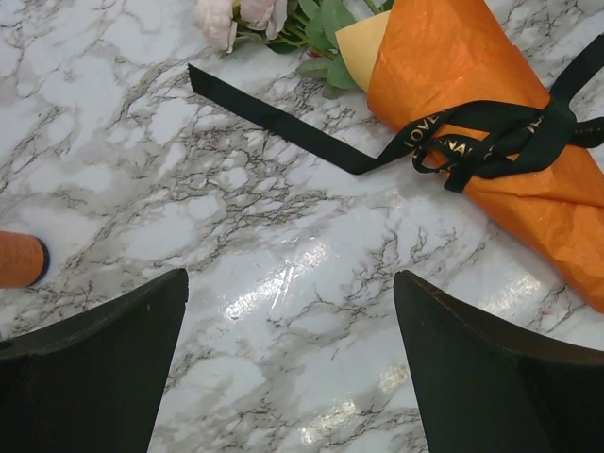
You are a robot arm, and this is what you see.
Relative to the small orange bottle at (x=24, y=254), is steering to the left a move toward or away from it?
Answer:
Toward
After flipping this image so top swaps with bottom, is the small orange bottle at (x=24, y=254) on the left or right?
Answer:
Left
